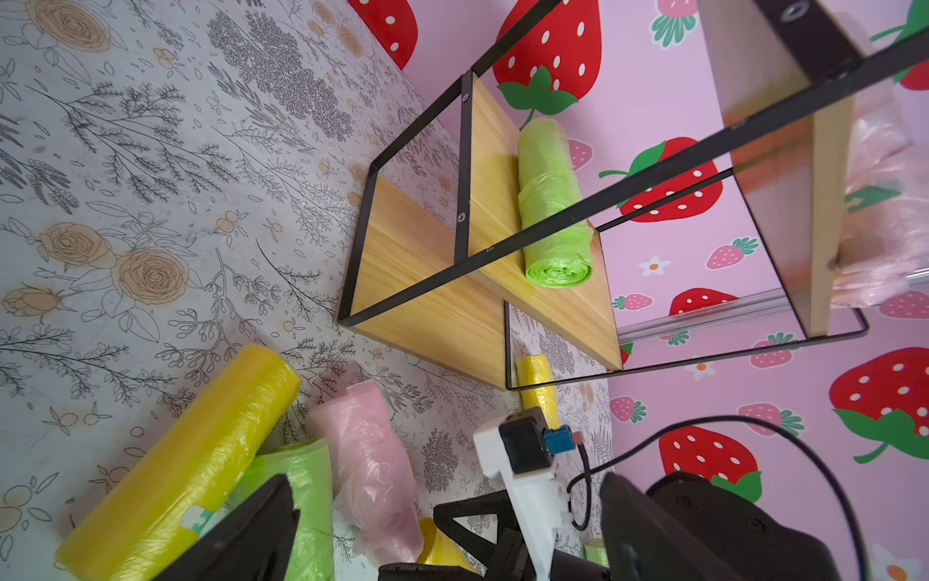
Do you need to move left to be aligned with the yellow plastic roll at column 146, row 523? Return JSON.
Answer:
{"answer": true}
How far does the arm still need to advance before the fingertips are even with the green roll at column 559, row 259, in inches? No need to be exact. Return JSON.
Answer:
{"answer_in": 7}
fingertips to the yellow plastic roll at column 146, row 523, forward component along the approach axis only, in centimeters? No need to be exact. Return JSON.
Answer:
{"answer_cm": 4}
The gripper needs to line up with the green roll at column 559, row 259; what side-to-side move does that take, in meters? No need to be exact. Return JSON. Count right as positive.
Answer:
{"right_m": 0.08}
